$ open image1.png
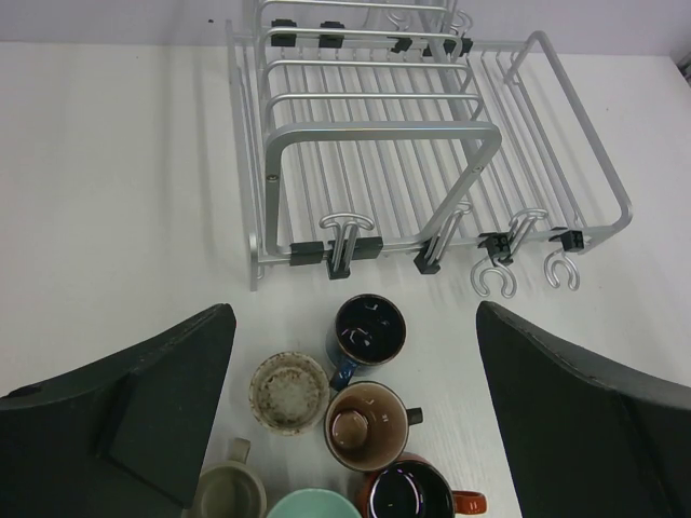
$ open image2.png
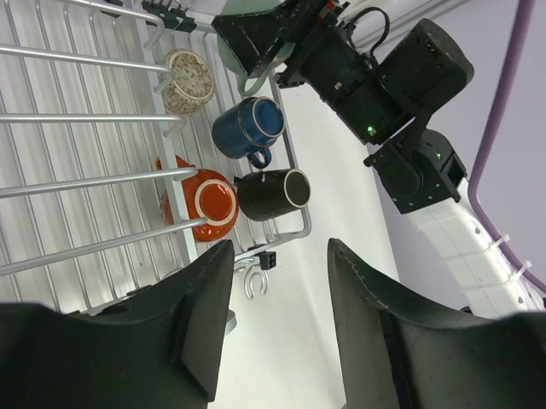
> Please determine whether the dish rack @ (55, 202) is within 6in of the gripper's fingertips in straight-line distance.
Nope
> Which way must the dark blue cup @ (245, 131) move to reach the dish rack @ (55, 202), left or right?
left
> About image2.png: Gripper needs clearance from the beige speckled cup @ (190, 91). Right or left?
right
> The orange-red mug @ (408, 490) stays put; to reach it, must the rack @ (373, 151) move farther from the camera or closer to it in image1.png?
closer
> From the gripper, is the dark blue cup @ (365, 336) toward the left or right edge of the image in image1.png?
right
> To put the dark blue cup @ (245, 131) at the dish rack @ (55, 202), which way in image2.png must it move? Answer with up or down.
down
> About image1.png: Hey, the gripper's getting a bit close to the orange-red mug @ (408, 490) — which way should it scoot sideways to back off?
left
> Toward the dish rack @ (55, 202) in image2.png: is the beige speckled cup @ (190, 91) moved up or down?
down
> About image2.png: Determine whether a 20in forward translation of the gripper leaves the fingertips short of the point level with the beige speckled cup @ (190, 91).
Nope
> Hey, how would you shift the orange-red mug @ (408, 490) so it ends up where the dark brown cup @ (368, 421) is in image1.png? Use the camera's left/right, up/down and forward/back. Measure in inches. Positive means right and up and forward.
(-1.3, +1.9, +1.2)
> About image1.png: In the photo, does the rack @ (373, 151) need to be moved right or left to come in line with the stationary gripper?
left
